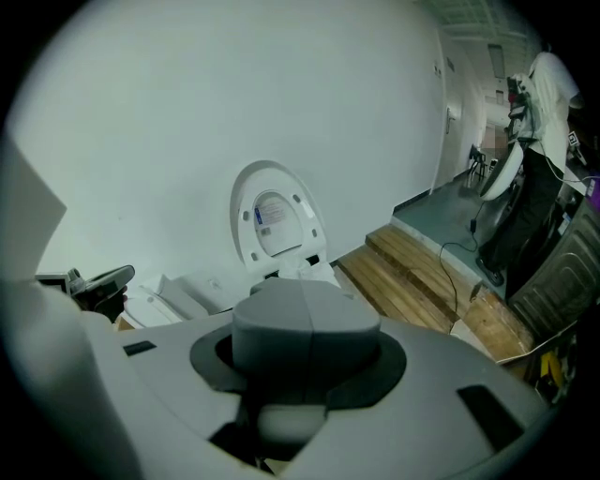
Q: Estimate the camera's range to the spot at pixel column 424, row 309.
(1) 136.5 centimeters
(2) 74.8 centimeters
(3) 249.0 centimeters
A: 2
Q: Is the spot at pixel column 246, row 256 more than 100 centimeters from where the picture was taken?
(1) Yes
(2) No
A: 2
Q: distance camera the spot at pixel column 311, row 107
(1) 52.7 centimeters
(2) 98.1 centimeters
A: 1
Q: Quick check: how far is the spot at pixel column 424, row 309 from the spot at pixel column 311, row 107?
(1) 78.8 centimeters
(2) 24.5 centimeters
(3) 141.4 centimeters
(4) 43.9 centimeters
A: 3
